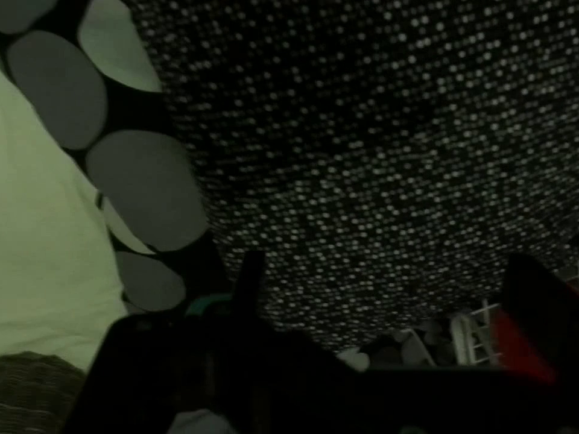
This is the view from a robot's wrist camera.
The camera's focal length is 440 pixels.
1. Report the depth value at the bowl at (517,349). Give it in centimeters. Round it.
44 cm.
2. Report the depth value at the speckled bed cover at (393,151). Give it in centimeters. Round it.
32 cm.
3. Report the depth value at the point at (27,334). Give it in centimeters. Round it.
59 cm.
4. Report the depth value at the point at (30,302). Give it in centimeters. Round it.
58 cm.
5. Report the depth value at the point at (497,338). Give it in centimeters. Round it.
46 cm.
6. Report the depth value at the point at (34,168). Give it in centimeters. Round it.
51 cm.
